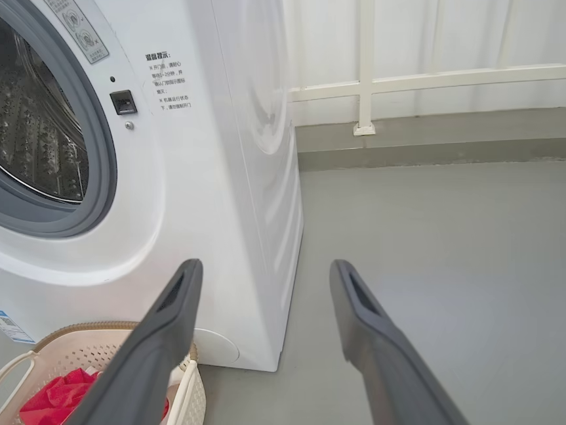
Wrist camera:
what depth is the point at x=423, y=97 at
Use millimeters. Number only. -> 1336
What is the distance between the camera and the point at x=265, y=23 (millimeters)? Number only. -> 493
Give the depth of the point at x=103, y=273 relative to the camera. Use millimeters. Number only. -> 468
